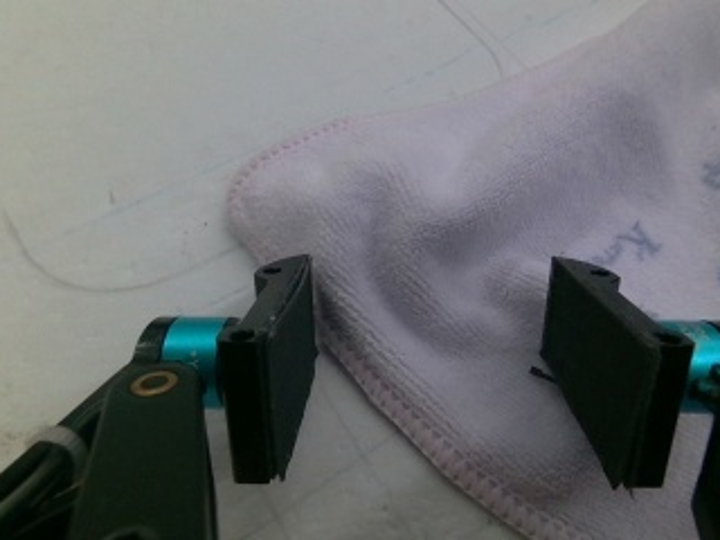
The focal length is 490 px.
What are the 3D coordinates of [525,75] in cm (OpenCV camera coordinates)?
(5.2, -6.1, 15.0)

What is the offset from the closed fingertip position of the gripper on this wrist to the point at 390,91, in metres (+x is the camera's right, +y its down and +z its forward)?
(-0.006, -0.061, 0.033)

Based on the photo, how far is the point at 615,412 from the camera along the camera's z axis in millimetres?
72

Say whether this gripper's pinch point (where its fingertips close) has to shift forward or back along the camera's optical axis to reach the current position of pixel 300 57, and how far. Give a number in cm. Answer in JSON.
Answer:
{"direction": "forward", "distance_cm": 3.8}

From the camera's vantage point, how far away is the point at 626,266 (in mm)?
105

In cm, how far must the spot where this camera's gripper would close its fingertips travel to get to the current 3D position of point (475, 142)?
4.0

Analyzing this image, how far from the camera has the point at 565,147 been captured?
0.112m

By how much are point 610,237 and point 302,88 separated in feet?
0.310

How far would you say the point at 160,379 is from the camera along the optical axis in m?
0.067

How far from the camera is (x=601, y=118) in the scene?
11.7cm

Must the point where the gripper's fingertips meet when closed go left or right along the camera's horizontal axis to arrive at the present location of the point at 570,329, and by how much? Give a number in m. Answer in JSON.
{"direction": "right", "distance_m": 0.022}

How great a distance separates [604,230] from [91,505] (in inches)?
4.31

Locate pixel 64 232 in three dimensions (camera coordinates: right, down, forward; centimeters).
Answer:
(-7.1, -0.9, 12.0)

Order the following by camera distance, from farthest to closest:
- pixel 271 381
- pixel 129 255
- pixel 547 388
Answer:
pixel 129 255
pixel 547 388
pixel 271 381

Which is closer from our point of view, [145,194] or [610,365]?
[610,365]

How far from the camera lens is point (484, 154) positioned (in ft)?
0.361

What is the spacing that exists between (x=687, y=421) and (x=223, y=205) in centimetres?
11.1

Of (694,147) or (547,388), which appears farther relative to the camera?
(694,147)

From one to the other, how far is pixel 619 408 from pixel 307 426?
2.31 inches

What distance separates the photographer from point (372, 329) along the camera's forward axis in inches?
3.58

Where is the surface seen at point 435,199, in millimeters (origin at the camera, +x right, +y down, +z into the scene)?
(15, -14, 99)

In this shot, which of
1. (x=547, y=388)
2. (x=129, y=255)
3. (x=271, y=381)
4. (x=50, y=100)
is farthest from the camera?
(x=50, y=100)

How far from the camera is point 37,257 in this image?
0.116 meters

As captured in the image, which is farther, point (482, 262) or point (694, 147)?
point (694, 147)

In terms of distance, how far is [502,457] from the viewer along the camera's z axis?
0.278 ft

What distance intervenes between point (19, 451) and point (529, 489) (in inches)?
3.76

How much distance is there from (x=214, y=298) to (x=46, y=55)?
0.098 meters
